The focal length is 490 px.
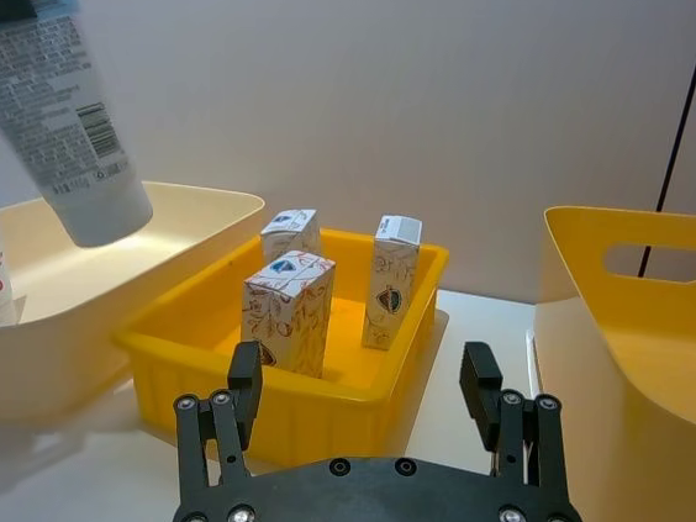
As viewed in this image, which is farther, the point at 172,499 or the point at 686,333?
the point at 686,333

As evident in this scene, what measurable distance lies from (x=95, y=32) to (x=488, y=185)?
0.49 metres

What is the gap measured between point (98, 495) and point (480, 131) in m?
0.42

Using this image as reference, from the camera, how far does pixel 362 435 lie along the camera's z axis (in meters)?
0.26

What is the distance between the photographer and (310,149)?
0.53m

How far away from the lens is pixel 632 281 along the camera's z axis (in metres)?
0.43

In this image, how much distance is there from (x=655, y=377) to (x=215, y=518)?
40.2 cm

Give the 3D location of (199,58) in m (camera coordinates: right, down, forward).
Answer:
(-0.167, -0.228, 0.536)

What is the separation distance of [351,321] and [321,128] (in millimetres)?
211

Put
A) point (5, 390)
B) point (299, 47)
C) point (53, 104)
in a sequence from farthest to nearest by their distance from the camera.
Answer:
point (299, 47), point (5, 390), point (53, 104)

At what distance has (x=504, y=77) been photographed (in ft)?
1.46

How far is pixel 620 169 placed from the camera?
0.44 m

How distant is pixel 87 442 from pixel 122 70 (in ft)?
1.49

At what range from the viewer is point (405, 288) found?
0.38 metres

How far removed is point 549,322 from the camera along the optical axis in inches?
14.08

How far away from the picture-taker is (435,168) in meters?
0.49

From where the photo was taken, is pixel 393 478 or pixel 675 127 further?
pixel 675 127

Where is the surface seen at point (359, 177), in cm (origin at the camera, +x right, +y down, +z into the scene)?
(1.2, -9.1, 52.5)

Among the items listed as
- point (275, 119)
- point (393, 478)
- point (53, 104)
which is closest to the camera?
point (393, 478)

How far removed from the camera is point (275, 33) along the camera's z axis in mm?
498

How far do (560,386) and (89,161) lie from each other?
299 millimetres

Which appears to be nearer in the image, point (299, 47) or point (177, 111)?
point (299, 47)

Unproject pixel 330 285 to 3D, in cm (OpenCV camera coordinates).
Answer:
(-1.2, 1.7, 33.0)
